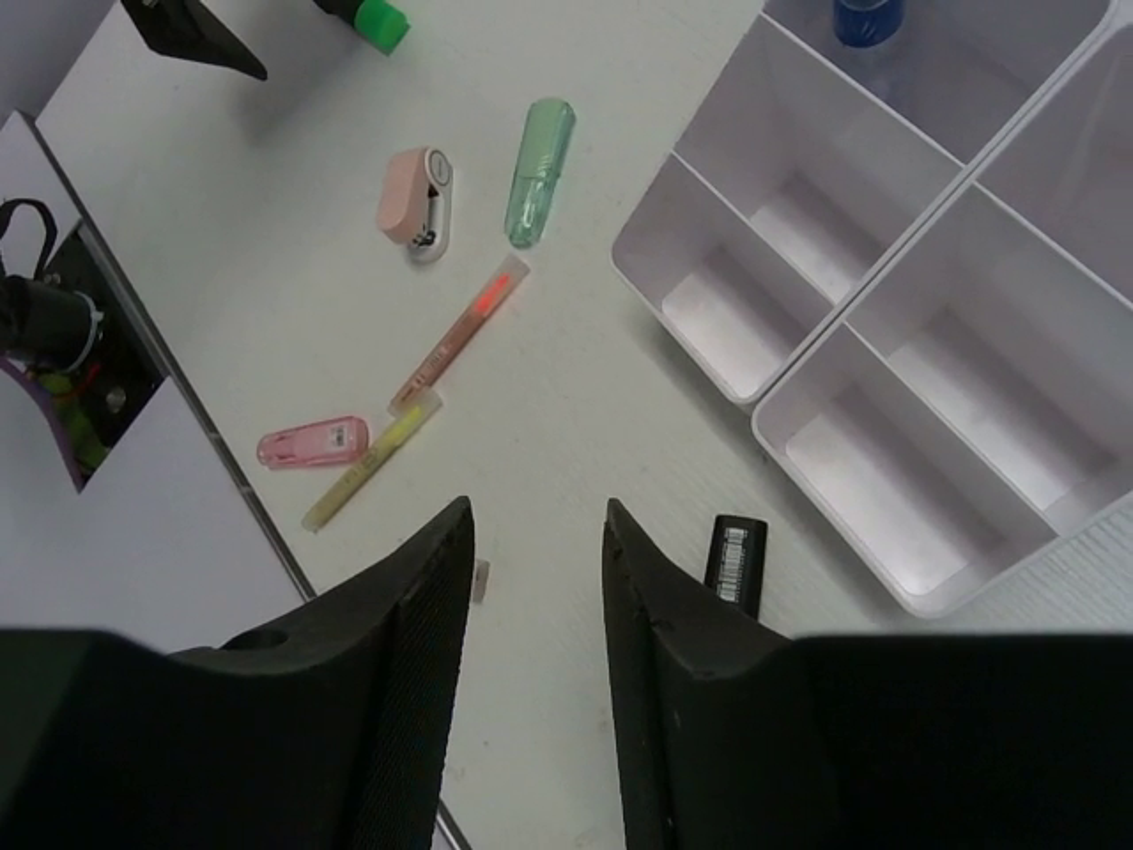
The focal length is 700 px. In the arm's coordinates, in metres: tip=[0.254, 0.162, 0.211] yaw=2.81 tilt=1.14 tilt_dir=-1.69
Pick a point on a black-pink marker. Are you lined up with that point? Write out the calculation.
Black-pink marker: at (735, 558)
Going straight down, the gripper lands at: (721, 550)
Gap right in the picture ≈ 0.006 m
Gap up in the picture ≈ -0.003 m
Picture right, in the arm's axes = (cos(yaw), sin(yaw)) = (cos(2.81), sin(2.81)) = (-0.946, 0.326)
Picture up, in the arm's axes = (-sin(yaw), cos(yaw)) = (-0.326, -0.946)
Move = gap right × picture right + gap up × picture up = 0.006 × (-0.946, 0.326) + (-0.003) × (-0.326, -0.946) = (-0.005, 0.005) m
Target = tip + move = (0.254, 0.162) + (-0.005, 0.005) = (0.249, 0.167) m
Length of the move = √((-0.005)² + 0.005²) = 0.007 m
Lined up (within 0.02 m)? 0.007 < 0.02, so yes
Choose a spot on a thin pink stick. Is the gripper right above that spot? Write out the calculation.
Thin pink stick: at (461, 332)
Going straight down, the gripper lands at: (721, 550)
Gap right in the picture ≈ -0.146 m
Gap up in the picture ≈ 0.126 m
Picture right, in the arm's axes = (cos(yaw), sin(yaw)) = (cos(2.81), sin(2.81)) = (-0.946, 0.326)
Picture up, in the arm's axes = (-sin(yaw), cos(yaw)) = (-0.326, -0.946)
Move = gap right × picture right + gap up × picture up = -0.146 × (-0.946, 0.326) + 0.126 × (-0.326, -0.946) = (0.097, -0.167) m
Target = tip + move = (0.254, 0.162) + (0.097, -0.167) = (0.351, -0.005) m
Length of the move = √(0.097² + (-0.167)²) = 0.193 m
Lined up (within 0.02 m)? 0.193 ≥ 0.02, so no
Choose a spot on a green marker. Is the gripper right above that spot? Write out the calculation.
Green marker: at (537, 144)
Going straight down, the gripper lands at: (721, 550)
Gap right in the picture ≈ -0.096 m
Gap up in the picture ≈ 0.229 m
Picture right, in the arm's axes = (cos(yaw), sin(yaw)) = (cos(2.81), sin(2.81)) = (-0.946, 0.326)
Picture up, in the arm's axes = (-sin(yaw), cos(yaw)) = (-0.326, -0.946)
Move = gap right × picture right + gap up × picture up = -0.096 × (-0.946, 0.326) + 0.229 × (-0.326, -0.946) = (0.016, -0.248) m
Target = tip + move = (0.254, 0.162) + (0.016, -0.248) = (0.270, -0.086) m
Length of the move = √(0.016² + (-0.248)²) = 0.249 m
Lined up (within 0.02 m)? 0.249 ≥ 0.02, so no
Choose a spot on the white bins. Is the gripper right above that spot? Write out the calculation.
White bins: at (963, 177)
Going straight down, the gripper lands at: (721, 550)
Gap right in the picture ≈ 0.098 m
Gap up in the picture ≈ 0.105 m
Picture right, in the arm's axes = (cos(yaw), sin(yaw)) = (cos(2.81), sin(2.81)) = (-0.946, 0.326)
Picture up, in the arm's axes = (-sin(yaw), cos(yaw)) = (-0.326, -0.946)
Move = gap right × picture right + gap up × picture up = 0.098 × (-0.946, 0.326) + 0.105 × (-0.326, -0.946) = (-0.127, -0.067) m
Target = tip + move = (0.254, 0.162) + (-0.127, -0.067) = (0.127, 0.095) m
Length of the move = √((-0.127)² + (-0.067)²) = 0.144 m
Lined up (within 0.02 m)? 0.144 ≥ 0.02, so no
